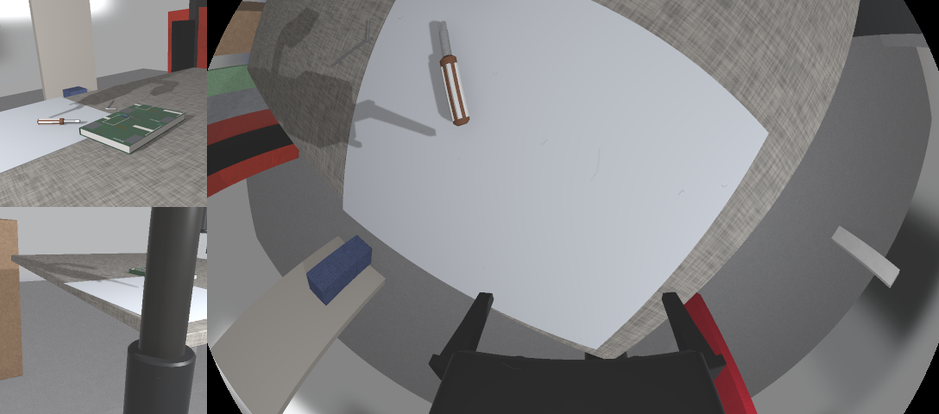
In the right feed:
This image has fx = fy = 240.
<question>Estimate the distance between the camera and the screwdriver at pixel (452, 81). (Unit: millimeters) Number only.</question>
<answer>170</answer>
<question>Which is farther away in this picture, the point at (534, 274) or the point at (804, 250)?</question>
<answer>point at (804, 250)</answer>
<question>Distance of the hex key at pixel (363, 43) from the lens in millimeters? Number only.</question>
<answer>159</answer>
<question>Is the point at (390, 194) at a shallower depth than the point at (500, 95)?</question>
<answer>No</answer>
